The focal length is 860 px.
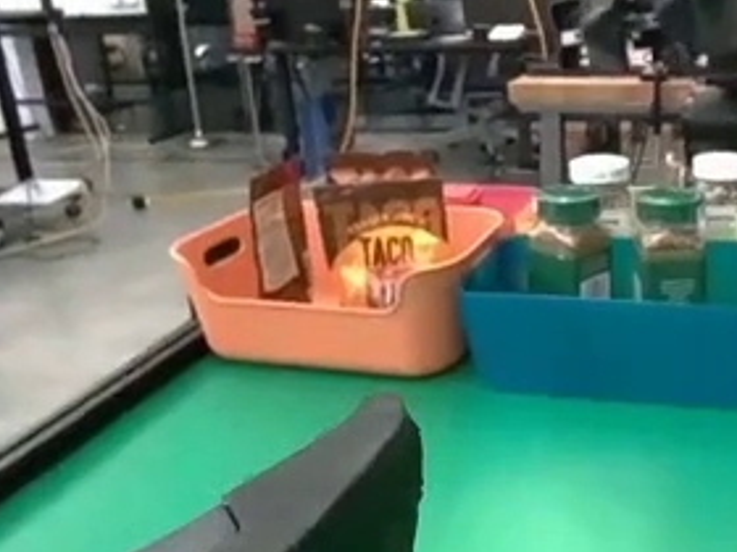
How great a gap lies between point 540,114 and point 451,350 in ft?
6.17

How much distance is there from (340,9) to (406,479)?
5.04 meters

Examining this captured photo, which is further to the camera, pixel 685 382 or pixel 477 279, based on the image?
pixel 477 279

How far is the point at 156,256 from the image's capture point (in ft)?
13.43

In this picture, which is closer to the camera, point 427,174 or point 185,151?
point 427,174

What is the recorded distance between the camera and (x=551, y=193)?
22.18 inches

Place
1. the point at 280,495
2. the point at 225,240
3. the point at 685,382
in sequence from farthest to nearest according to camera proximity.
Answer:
the point at 225,240
the point at 685,382
the point at 280,495

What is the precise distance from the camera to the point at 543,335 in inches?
20.23

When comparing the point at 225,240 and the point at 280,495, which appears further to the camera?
the point at 225,240

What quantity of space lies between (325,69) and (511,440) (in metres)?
5.03

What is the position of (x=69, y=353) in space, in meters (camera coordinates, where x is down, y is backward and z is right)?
(0.263, -3.129, -0.970)

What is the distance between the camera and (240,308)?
607 millimetres

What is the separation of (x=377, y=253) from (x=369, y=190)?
1.66 inches

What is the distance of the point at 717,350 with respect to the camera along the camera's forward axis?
1.550ft

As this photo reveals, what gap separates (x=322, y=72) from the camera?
5323 mm

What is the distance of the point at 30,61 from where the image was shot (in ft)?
19.41

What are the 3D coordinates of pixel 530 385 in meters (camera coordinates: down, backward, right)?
(0.070, -0.535, 0.104)

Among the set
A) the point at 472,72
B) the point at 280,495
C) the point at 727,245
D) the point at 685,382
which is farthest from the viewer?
the point at 472,72

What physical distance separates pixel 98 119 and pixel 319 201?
5759 millimetres

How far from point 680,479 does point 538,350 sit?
12.9 cm

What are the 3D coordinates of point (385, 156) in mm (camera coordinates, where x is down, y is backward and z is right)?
(-90, -659, 16)

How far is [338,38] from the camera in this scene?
5.00 meters

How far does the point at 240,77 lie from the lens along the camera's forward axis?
6.03m
